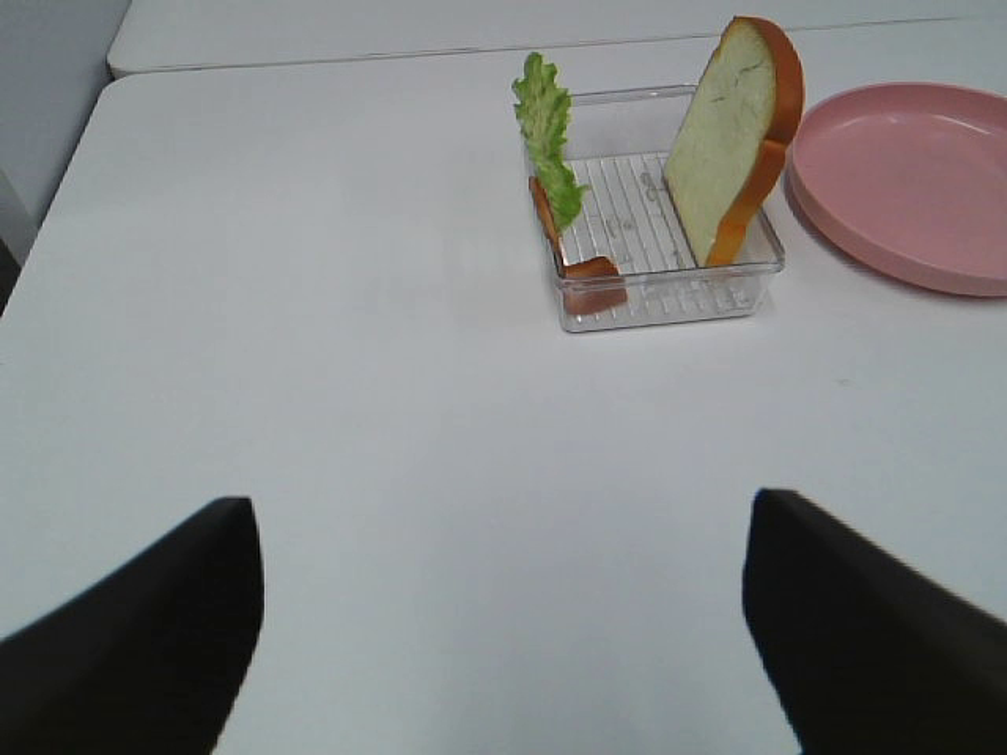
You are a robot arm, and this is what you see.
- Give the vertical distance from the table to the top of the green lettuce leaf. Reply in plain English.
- Measured up from the table, the highest point of the green lettuce leaf is at 0.089 meters.
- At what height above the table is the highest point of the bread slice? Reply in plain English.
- The top of the bread slice is 0.135 meters above the table.
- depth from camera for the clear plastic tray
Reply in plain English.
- In this image, the depth of the clear plastic tray is roughly 0.582 meters.
